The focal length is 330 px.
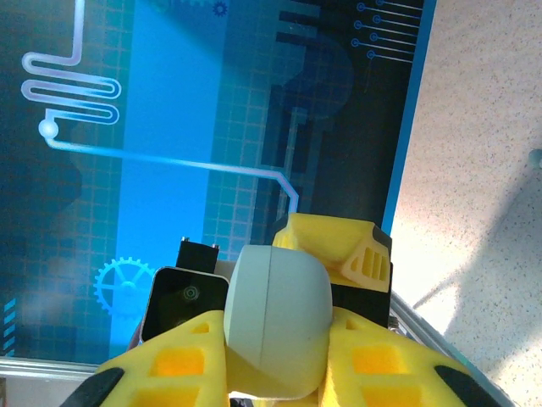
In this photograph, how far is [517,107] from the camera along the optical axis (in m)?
0.41

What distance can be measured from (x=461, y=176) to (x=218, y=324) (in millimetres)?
516

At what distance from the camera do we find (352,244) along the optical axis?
5.23 inches

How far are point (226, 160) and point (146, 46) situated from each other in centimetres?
28.7

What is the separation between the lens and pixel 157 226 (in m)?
0.75

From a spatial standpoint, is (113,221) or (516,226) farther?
(113,221)

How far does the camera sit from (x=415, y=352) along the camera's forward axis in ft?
0.22

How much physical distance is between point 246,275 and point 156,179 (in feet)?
2.29

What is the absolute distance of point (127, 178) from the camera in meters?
0.72

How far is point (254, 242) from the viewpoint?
0.77 m

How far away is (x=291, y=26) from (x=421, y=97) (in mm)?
307

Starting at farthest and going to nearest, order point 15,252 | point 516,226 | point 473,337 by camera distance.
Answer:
point 15,252, point 473,337, point 516,226

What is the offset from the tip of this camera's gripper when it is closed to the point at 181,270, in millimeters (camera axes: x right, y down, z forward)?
(-50, -1, 85)

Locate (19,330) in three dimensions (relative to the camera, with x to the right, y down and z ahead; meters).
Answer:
(-0.589, 0.288, 0.766)

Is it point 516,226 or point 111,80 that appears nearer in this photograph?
point 516,226

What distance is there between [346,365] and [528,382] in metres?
0.41

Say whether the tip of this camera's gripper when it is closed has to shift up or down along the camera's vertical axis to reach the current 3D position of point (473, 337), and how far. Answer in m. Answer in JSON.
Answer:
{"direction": "down", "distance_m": 0.135}

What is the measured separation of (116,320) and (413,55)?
0.91 meters

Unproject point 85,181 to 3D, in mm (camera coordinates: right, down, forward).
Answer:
(-408, -55, 721)

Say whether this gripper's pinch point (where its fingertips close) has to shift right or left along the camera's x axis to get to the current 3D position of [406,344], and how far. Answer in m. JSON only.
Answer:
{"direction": "right", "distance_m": 0.027}

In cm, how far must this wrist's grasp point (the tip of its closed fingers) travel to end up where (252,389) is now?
2.0

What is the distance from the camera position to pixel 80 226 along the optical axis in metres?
0.73

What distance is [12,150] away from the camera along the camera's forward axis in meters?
0.70

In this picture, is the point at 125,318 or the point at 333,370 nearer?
the point at 333,370

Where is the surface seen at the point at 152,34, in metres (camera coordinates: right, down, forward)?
(-0.248, -0.358, 0.683)

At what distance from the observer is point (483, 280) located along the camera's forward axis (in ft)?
1.39

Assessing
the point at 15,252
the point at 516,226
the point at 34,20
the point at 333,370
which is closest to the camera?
the point at 333,370
